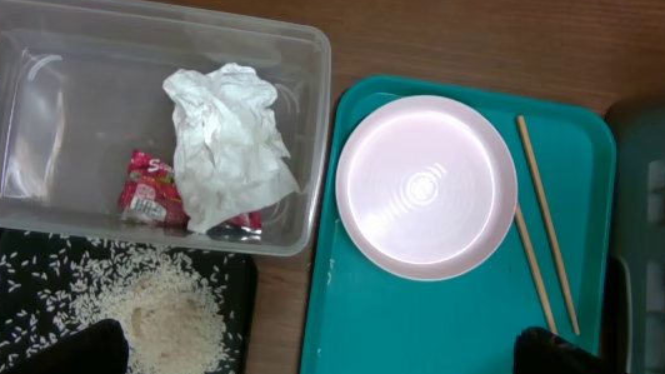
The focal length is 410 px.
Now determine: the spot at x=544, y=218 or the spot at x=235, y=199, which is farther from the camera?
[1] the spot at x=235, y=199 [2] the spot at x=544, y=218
2
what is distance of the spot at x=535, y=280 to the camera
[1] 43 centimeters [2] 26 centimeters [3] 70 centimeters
1
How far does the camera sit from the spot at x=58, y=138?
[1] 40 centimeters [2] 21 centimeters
1
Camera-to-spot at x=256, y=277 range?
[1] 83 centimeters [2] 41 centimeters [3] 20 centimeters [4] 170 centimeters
2
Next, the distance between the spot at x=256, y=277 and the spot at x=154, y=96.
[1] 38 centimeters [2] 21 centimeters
2
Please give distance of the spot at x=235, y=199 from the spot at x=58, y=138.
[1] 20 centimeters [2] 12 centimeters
1
